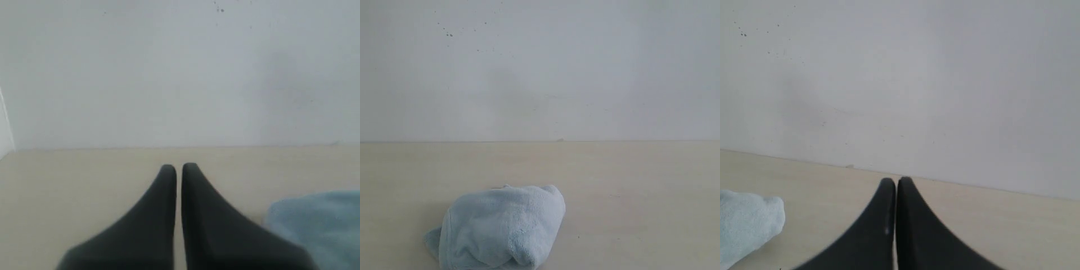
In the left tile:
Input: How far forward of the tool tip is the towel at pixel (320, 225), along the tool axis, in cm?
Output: about 22.0 cm
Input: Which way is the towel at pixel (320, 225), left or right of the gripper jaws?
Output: right
